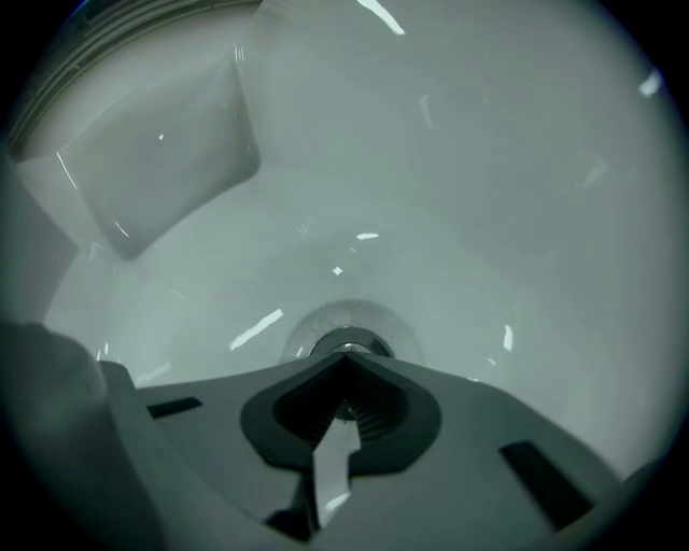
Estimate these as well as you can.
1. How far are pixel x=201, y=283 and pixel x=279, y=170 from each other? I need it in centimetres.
About 34.8 cm.
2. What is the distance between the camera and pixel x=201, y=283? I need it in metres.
Approximately 0.314 m.
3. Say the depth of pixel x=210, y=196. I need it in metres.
I'd say 0.353 m.
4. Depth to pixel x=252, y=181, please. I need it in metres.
0.369 m or so.
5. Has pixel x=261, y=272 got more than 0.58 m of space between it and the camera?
nope
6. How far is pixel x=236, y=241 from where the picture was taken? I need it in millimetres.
The camera is 337 mm from pixel x=236, y=241.
